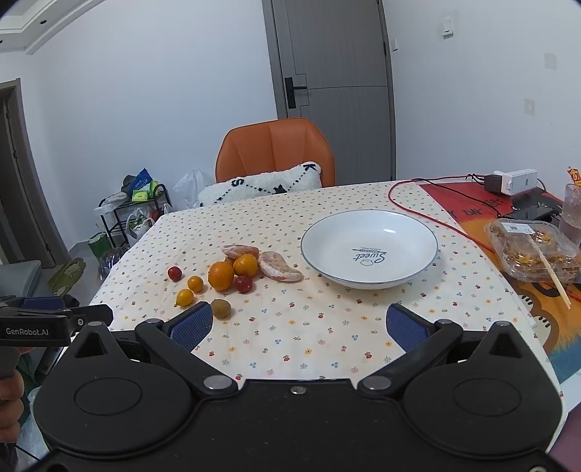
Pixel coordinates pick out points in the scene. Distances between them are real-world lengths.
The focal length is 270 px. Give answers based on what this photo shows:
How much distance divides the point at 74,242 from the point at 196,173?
1814 mm

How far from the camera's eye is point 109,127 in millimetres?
1719

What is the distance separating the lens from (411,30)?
3.843ft

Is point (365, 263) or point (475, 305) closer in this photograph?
point (475, 305)

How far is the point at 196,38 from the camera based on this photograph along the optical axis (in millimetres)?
1474

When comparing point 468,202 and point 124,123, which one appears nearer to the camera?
point 468,202

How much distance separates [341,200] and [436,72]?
1131 millimetres

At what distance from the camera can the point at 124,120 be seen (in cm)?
171.5

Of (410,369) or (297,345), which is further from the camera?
(297,345)

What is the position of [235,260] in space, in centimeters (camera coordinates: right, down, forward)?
(-9.9, 3.3, 42.1)

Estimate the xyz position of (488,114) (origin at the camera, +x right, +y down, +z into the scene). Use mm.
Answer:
(784, -516, 826)

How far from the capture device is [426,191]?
624 millimetres

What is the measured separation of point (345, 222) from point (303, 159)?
2.241ft

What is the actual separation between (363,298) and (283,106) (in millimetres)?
1795

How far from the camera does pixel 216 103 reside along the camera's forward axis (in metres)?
1.751

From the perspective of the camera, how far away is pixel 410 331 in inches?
4.06

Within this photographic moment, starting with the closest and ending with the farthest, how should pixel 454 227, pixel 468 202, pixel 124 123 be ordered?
1. pixel 454 227
2. pixel 468 202
3. pixel 124 123

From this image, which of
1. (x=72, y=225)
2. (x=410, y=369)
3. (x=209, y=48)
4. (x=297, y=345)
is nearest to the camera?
(x=410, y=369)

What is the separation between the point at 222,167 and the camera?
1008mm

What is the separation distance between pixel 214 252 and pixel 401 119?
1.775 meters

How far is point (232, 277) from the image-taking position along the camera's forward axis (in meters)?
0.387

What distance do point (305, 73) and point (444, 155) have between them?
1.114m

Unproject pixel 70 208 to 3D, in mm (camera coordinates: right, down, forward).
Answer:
(-2317, -319, 2019)
